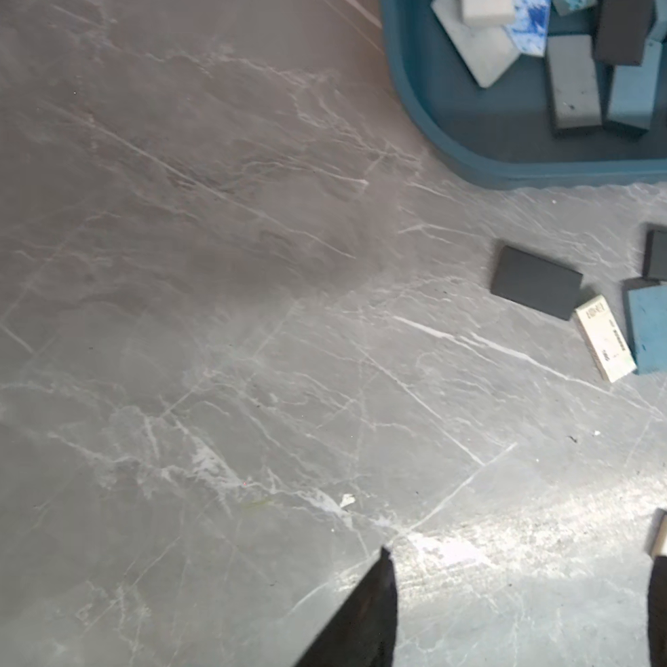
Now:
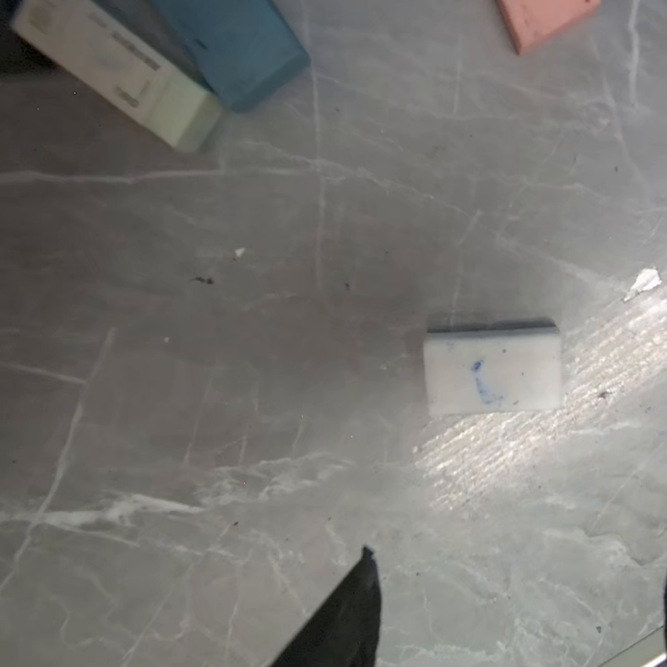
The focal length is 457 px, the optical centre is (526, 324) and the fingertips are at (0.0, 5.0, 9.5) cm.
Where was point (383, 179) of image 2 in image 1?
out of view
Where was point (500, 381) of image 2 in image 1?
out of view
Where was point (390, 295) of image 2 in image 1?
[656, 486]
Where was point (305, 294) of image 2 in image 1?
[616, 467]
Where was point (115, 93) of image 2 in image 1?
[601, 352]
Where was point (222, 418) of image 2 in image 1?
[539, 515]
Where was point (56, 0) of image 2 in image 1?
[601, 309]
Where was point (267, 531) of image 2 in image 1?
[524, 598]
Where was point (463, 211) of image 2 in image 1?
out of view
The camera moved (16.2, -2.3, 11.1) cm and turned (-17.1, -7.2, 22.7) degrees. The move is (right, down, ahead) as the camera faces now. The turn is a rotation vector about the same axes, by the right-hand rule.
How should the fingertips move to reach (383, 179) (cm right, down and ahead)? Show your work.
In image 1: out of view, so can't triangulate
Depth ≈ 13.8 cm
Right of the camera ≈ -4.3 cm
Down from the camera ≈ -4.1 cm
Offset = (right, down, depth) − fingertips = (-4.3, -4.1, 13.8) − (0.0, 5.0, 9.5) = (-4.3, -9.1, 4.3) cm
Between the fingers? no
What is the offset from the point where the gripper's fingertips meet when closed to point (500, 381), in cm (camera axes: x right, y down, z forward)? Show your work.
In image 1: out of view, so can't triangulate
Depth ≈ 14.6 cm
Right of the camera = (x − centre x) × depth / focal length = (500 − 526) × 14.6 / 457 = -0.8 cm
Down from the camera = (y − centre y) × depth / focal length = (381 − 324) × 14.6 / 457 = 1.8 cm
Offset = (right, down, depth) − fingertips = (-0.8, 1.8, 14.6) − (0.0, 5.0, 9.5) = (-0.8, -3.2, 5.1) cm
Between the fingers? no
